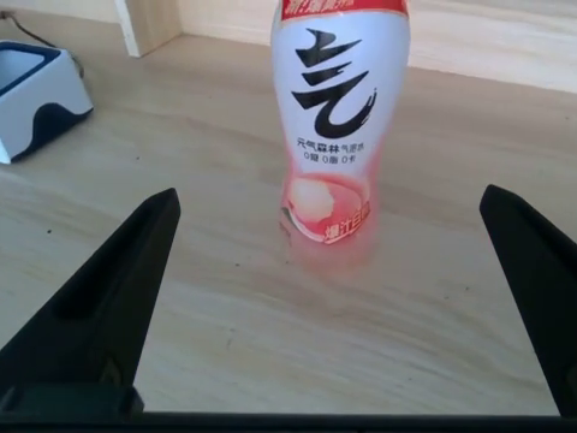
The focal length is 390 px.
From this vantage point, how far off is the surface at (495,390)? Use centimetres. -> 19.3 cm.
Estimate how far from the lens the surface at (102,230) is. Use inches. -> 11.2 in.
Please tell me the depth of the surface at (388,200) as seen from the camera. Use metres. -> 0.300 m.
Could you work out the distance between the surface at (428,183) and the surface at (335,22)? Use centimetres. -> 18.7 cm.
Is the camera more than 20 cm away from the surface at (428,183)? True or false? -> True.
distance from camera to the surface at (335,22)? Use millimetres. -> 160 mm.
